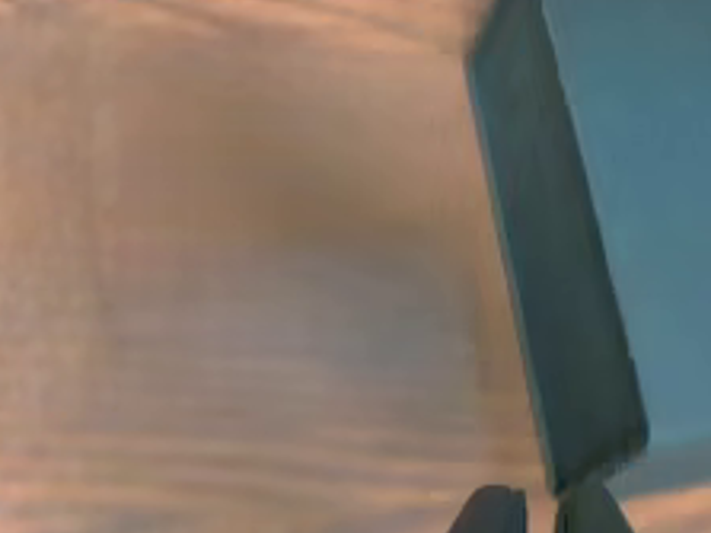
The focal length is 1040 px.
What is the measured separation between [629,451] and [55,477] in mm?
171

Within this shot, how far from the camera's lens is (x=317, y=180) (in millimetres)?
391

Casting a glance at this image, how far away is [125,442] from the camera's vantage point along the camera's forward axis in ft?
1.12

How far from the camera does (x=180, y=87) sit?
0.40 meters

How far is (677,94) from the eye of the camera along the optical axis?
13.02 inches

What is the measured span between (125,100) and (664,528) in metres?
0.25

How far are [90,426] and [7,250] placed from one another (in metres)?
0.07

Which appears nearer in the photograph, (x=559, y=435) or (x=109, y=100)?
(x=559, y=435)

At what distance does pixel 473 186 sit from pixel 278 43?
95mm

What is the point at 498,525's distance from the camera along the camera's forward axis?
85 millimetres

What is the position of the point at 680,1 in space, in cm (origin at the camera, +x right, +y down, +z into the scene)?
(11.5, -9.4, 34.9)

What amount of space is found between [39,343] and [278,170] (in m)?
0.10

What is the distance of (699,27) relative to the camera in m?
0.34

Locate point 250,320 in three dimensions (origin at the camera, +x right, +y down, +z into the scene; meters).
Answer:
(-0.033, 0.017, 0.365)

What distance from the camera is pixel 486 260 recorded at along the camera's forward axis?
15.33 inches

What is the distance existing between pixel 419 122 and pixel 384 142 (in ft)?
0.06

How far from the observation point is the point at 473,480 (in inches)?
13.96

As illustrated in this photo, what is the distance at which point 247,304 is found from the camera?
36.7 cm

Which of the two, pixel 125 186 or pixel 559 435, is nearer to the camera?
pixel 559 435

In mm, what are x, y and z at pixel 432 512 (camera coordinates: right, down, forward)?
(27, 80, 348)
